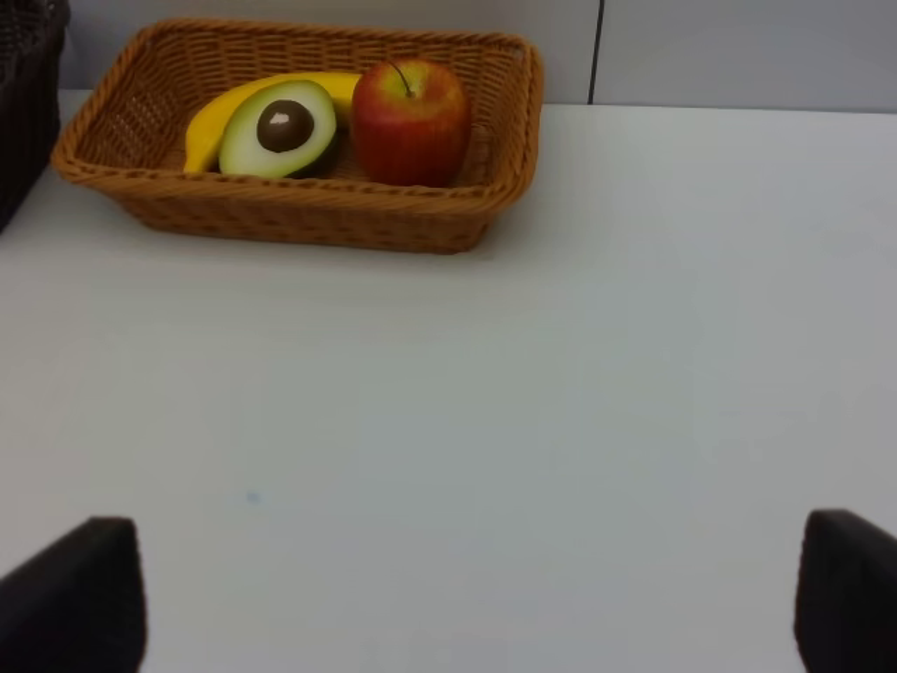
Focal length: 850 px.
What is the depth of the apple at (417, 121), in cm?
55.9
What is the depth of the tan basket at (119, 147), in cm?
54.8
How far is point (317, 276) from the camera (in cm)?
55.6
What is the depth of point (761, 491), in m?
0.456
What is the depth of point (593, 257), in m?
0.577
